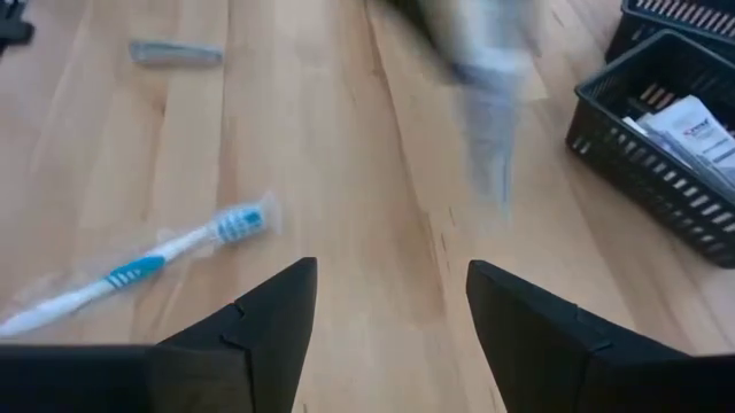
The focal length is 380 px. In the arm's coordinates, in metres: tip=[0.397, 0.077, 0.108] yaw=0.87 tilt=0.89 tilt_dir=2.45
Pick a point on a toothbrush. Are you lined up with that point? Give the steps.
Toothbrush: at (238, 223)
Spot straight below the gripper: (384, 349)
Offset right in the picture ≈ -0.092 m
Offset up in the picture ≈ 0.072 m
Picture right, in the arm's axes = (cos(yaw), sin(yaw)) = (cos(0.87), sin(0.87)) = (0.645, 0.764)
Picture up, in the arm's axes = (-sin(yaw), cos(yaw)) = (-0.764, 0.645)
Move = offset right · picture right + offset up · picture up = -0.092 · (0.645, 0.764) + 0.072 · (-0.764, 0.645) = (-0.114, -0.024) m
Target = tip + move = (0.397, 0.077) + (-0.114, -0.024) = (0.283, 0.053) m
Distance to move = √((-0.114)² + (-0.024)²) = 0.116 m
Lined up (within 0.02 m)? 0.116 ≥ 0.02, so no
